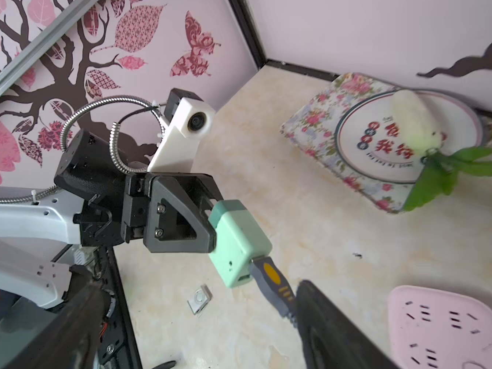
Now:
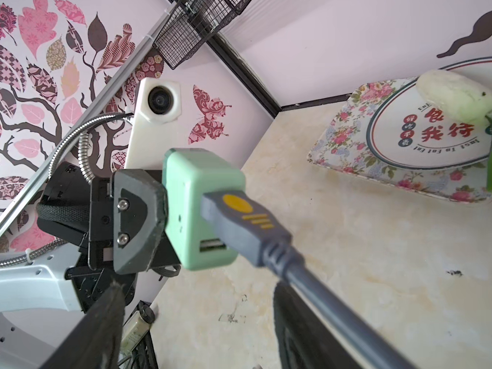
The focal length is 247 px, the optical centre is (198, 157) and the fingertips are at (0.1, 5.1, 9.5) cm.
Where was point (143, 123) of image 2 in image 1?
[177, 135]
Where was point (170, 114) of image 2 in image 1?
[202, 133]
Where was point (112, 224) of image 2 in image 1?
[146, 215]
